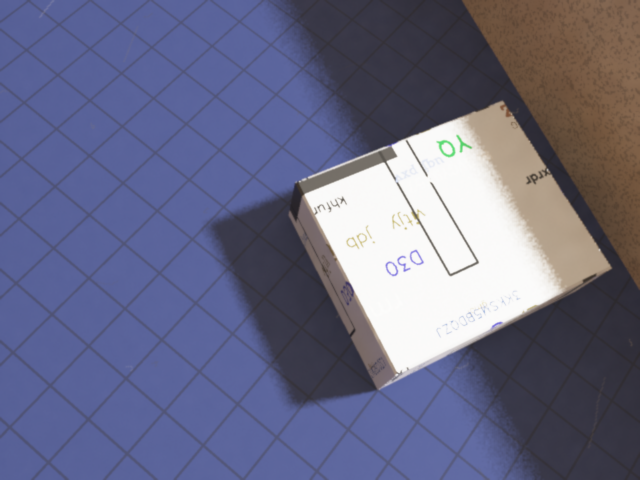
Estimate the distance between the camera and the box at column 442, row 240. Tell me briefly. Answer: Approximately 21.2 centimetres.
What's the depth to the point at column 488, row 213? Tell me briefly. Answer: About 21.7 centimetres from the camera.
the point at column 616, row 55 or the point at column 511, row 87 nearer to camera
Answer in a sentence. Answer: The point at column 616, row 55 is in front.
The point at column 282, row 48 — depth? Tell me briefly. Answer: 26.4 centimetres, roughly.
